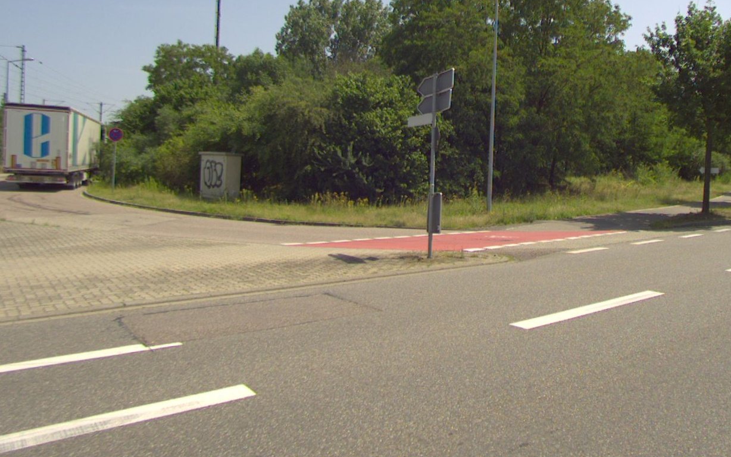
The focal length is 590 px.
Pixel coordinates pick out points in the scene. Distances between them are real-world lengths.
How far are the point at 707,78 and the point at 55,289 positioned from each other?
2007 centimetres

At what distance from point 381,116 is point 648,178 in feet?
80.1

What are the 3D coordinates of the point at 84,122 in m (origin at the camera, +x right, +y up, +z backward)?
(-15.84, 5.87, -35.24)

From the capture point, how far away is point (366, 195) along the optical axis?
79.0 feet

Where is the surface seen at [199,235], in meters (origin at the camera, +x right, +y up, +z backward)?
(-3.99, -0.13, -14.97)

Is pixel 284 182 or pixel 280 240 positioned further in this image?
pixel 284 182

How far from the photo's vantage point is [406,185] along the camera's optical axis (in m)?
23.8

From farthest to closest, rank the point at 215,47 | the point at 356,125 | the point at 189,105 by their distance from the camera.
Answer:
the point at 215,47 > the point at 189,105 > the point at 356,125

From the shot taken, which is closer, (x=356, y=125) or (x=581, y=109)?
(x=356, y=125)

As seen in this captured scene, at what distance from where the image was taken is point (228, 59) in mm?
42483

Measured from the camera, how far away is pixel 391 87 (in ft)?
84.1

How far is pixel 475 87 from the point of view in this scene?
2622 centimetres

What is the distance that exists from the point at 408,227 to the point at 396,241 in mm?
4963

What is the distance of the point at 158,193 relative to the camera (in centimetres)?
2889

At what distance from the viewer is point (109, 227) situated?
16471mm

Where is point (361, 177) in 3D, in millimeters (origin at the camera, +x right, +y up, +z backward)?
(-143, 1936, -23066)

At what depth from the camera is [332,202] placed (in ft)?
72.8

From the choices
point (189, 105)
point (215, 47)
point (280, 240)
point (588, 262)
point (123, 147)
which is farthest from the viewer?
point (215, 47)

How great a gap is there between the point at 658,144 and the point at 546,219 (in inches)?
1199

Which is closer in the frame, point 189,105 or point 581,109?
point 581,109

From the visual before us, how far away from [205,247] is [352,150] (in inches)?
497

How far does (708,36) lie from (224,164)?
19987mm

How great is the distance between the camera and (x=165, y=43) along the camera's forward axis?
42548mm
